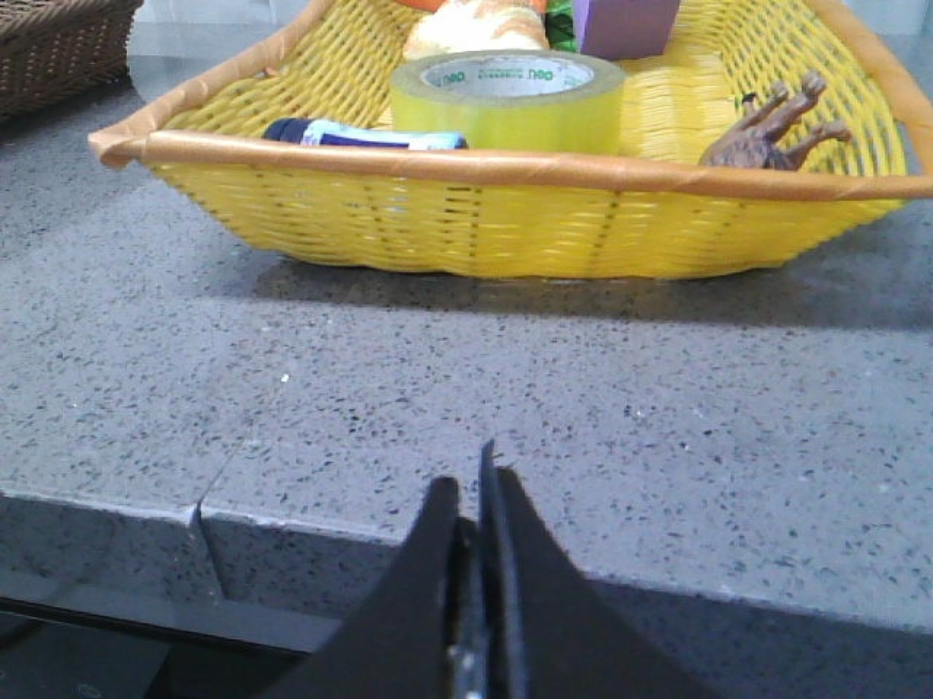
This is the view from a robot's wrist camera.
Operator question: is the yellow basket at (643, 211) on the right of the gripper?
=> Yes
fingertips to the tape at (522, 101), full move in tool frame pls
Tell me briefly.
=> Shift 2.1 cm right, 5.6 cm up and 21.8 cm forward.
Would the yellow basket remain out ahead of the end effector after it moves 20 cm forward?
=> No
What is the vertical displacement of the yellow basket from the gripper axis in the gripper frame? Tell me briefly.
=> It's 2.4 cm up.
